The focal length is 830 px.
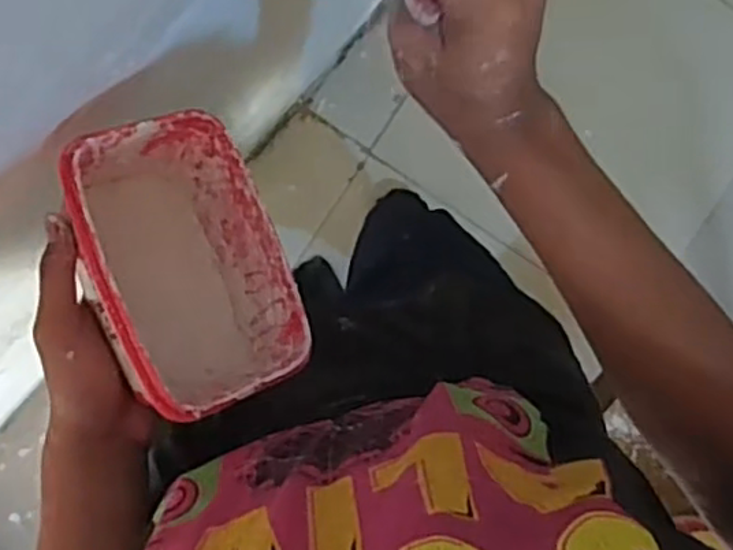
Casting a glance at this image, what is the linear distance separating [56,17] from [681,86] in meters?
1.359

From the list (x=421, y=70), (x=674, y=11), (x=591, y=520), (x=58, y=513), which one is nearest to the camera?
(x=591, y=520)

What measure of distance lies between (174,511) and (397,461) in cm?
12.2

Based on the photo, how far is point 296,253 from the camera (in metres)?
1.514

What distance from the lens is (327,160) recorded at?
1.526 metres

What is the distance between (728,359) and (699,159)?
1.355 metres

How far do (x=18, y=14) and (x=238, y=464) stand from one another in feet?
0.759

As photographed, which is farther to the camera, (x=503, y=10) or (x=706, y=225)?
(x=706, y=225)

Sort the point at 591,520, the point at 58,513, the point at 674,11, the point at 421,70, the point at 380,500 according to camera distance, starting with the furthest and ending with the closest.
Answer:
the point at 674,11, the point at 58,513, the point at 421,70, the point at 380,500, the point at 591,520

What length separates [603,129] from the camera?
1.585 metres

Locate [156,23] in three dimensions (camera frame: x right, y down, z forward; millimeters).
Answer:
(-116, -139, 462)

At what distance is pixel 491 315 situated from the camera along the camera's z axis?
0.577m

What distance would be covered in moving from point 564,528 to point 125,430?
11.38 inches

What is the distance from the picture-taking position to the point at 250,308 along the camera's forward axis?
522mm

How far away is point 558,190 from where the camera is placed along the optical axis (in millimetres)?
427

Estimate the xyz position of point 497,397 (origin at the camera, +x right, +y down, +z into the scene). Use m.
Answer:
(0.066, 0.061, 0.419)

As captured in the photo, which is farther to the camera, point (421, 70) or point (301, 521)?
point (421, 70)

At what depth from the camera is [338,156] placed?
5.017 ft

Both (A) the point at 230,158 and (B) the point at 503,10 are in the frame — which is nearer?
(B) the point at 503,10

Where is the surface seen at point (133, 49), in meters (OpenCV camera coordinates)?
(-0.128, -0.124, 0.461)

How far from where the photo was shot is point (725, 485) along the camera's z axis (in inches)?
15.95

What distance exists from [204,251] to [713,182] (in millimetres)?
1343

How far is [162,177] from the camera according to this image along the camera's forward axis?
0.516m
